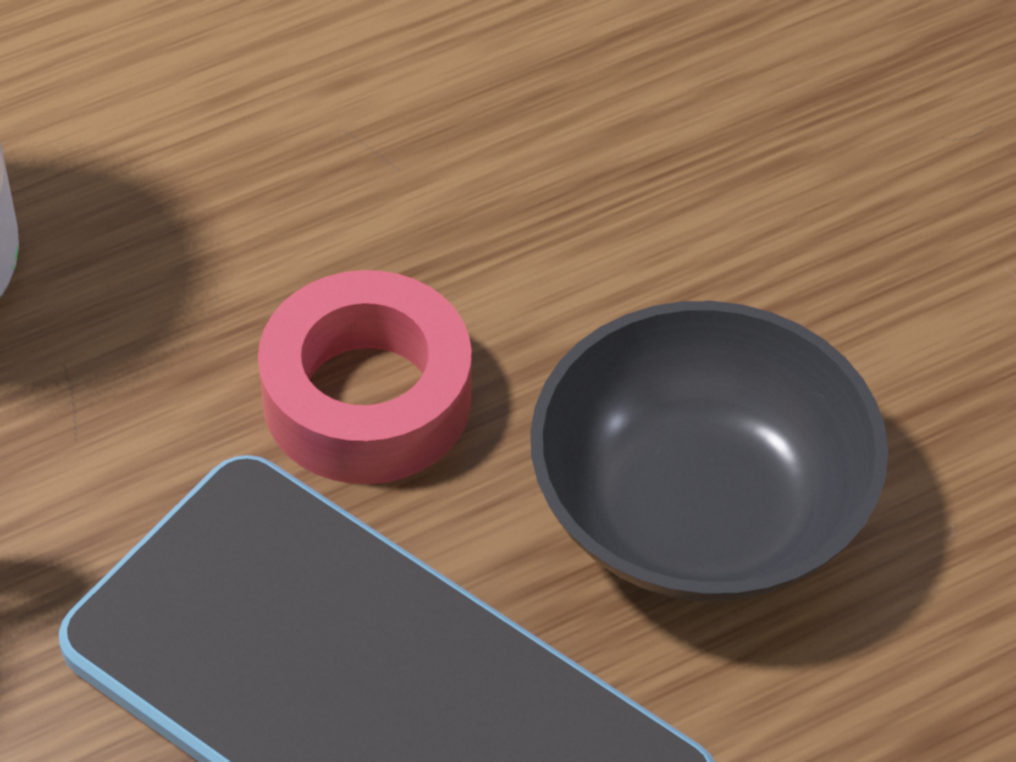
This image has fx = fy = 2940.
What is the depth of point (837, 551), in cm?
69.0
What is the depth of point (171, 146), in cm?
79.9
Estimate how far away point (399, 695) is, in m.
0.688
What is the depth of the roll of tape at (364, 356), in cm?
77.3
